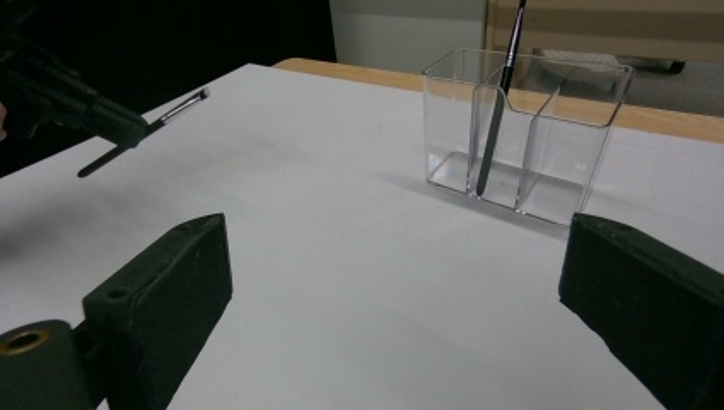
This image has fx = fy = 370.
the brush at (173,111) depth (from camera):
32.2cm
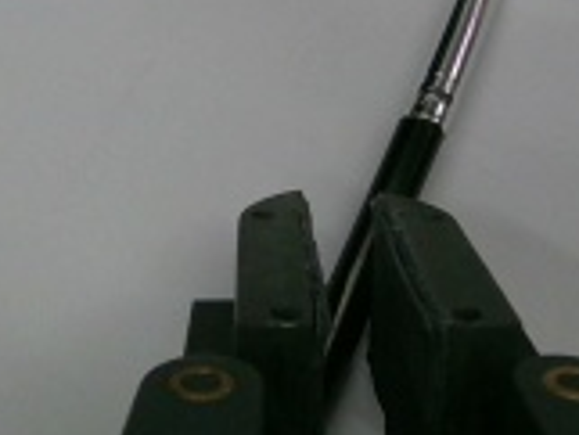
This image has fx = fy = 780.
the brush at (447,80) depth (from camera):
13.1cm
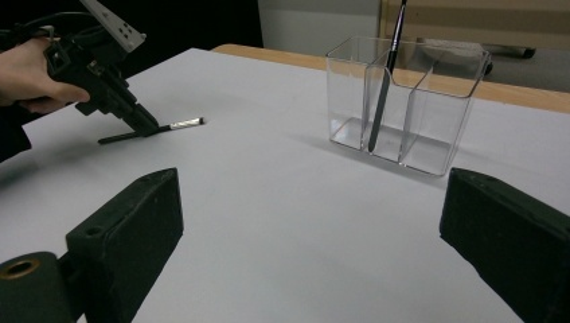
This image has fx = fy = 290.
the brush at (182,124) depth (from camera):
40.6cm
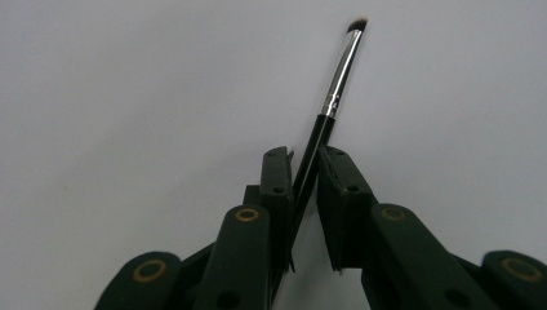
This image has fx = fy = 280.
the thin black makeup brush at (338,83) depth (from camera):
12.1cm
